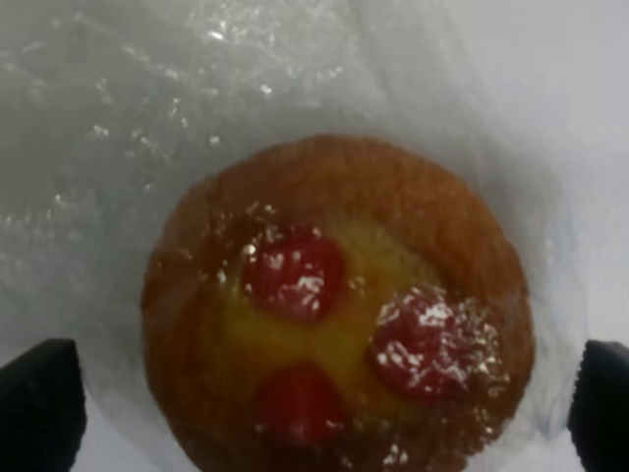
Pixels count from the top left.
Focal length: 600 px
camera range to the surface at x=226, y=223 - 10.6 cm
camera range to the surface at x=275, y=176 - 10.6 cm
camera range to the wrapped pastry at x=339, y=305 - 10.7 cm
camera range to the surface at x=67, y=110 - 13.1 cm
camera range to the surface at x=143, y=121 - 13.2 cm
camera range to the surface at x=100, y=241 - 13.7 cm
